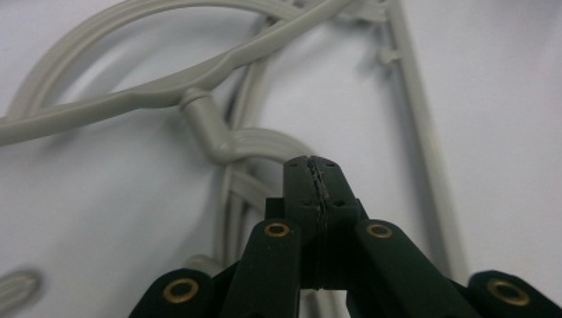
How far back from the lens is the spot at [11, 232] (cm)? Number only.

11.6

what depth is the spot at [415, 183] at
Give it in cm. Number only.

14.3

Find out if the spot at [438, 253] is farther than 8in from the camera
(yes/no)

No

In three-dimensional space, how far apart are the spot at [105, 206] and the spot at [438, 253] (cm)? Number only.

14.5

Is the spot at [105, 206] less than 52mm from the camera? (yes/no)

No

